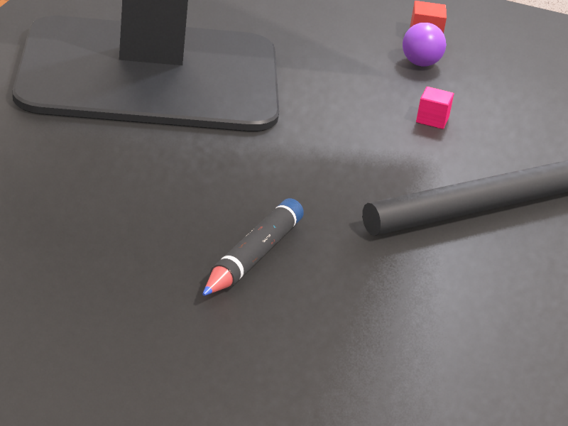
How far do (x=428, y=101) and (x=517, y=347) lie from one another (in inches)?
11.88

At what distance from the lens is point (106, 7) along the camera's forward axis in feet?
4.28

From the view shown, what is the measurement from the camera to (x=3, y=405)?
82.5cm

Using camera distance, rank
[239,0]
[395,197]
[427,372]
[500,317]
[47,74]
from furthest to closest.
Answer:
[239,0]
[47,74]
[395,197]
[500,317]
[427,372]

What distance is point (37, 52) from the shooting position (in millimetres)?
1189

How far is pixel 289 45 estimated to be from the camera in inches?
50.36

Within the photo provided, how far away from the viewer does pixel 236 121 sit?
3.705 ft

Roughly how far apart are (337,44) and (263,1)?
10.5 cm

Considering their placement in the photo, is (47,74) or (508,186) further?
(47,74)

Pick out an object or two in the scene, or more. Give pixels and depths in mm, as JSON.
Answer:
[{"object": "marker", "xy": [254, 246], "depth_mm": 966}]

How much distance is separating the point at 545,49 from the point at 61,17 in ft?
1.52

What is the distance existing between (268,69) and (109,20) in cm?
16.0

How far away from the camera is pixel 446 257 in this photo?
1014mm

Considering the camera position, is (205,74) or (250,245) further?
(205,74)

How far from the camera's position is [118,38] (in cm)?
122.9

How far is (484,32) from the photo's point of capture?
135.4 cm

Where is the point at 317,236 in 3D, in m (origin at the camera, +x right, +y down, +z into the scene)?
(0.025, 0.017, 1.018)

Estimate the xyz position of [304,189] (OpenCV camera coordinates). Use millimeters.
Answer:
(16, -18, 1071)
